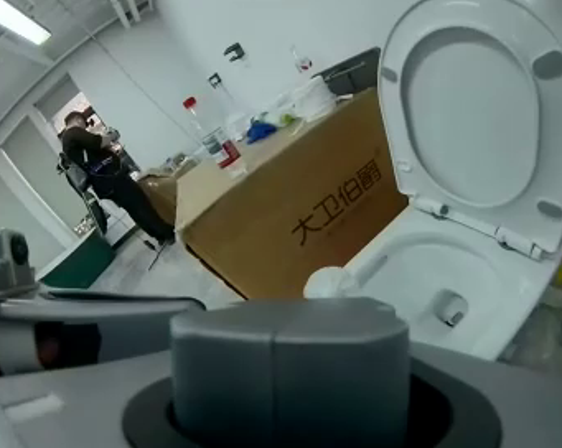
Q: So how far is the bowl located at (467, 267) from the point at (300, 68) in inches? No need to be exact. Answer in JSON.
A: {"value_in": 37}
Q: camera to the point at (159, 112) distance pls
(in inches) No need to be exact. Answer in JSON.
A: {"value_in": 131}
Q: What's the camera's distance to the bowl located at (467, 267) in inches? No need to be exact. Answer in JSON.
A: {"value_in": 18}
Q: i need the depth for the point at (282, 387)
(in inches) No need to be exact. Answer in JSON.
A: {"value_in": 2}
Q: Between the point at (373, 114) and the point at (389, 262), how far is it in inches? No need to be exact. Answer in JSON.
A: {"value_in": 17}
